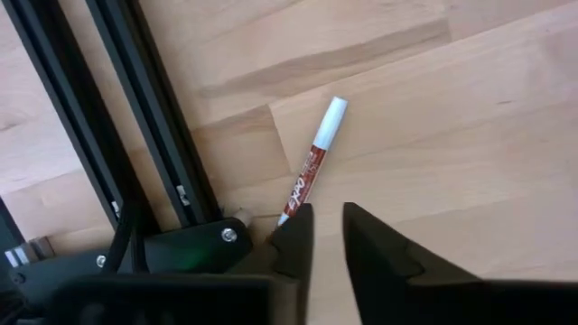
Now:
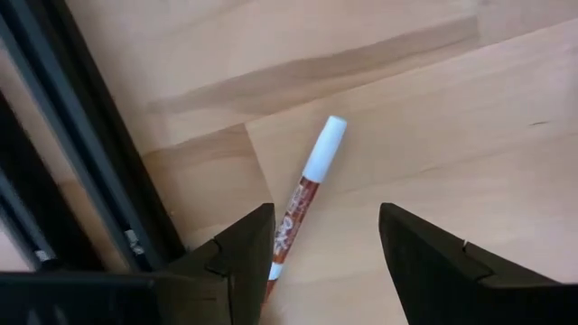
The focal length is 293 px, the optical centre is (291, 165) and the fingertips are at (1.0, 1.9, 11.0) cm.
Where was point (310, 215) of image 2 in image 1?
[319, 177]
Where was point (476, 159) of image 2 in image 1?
[452, 132]
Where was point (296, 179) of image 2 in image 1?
[308, 147]
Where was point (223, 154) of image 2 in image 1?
[252, 129]
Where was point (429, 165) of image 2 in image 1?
[414, 137]
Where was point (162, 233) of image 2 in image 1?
[203, 191]
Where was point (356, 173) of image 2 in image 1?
[355, 143]
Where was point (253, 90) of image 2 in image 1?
[275, 79]
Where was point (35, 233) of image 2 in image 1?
[112, 187]
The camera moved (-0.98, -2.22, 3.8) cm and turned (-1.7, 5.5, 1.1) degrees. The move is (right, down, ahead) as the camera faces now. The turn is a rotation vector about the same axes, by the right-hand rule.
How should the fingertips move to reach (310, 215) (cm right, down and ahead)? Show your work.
In image 1: (319, 177)
Lens distortion: small
Without the rotation = (319, 177) rotated by (1.7, -5.5, -1.1) degrees = (291, 168)
Disparity in y = 168 − 215 = -47 px
Pixels from centre = 168 − 165 = 3 px
Depth = (focal length × move down − pixels from centre × move ahead) / disparity = (293 × (-2.22) − 3 × 3.8) / (-47) = (-650.46 − 11.4) / (-47) = -661.86 / (-47) = 14.1 cm
Right of the camera = (x − centre x) × depth / focal length = (310 − 291) × 14.1 / 293 = 0.9 cm
Down from the camera = (y − centre y) × depth / focal length = (215 − 165) × 14.1 / 293 = 2.4 cm
From the fingertips = (right, down, depth) − fingertips = (0.9, 2.4, 14.1) − (1.0, 1.9, 11.0) = (-0.1, 0.5, 3.1) cm
Is that point where the fingertips would close? no
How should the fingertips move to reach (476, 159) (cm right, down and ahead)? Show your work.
In image 1: (452, 132)
Lens distortion: small
Without the rotation = (452, 132) rotated by (1.7, -5.5, -1.1) degrees = (417, 122)
Disparity in x = 417 − 476 = -59 px
Pixels from centre = 417 − 291 = 126 px
Depth = (focal length × move right − pixels from centre × move ahead) / disparity = (293 × (-0.98) − 126 × 3.8) / (-59) = (-287.14 − 478.8) / (-59) = -765.94 / (-59) = 13.0 cm
Right of the camera = (x − centre x) × depth / focal length = (476 − 291) × 13.0 / 293 = 8.2 cm
Down from the camera = (y − centre y) × depth / focal length = (159 − 165) × 13.0 / 293 = -0.3 cm
From the fingertips = (right, down, depth) − fingertips = (8.2, -0.3, 13.0) − (1.0, 1.9, 11.0) = (7.2, -2.2, 2.0) cm
Is that point where the fingertips would close? no
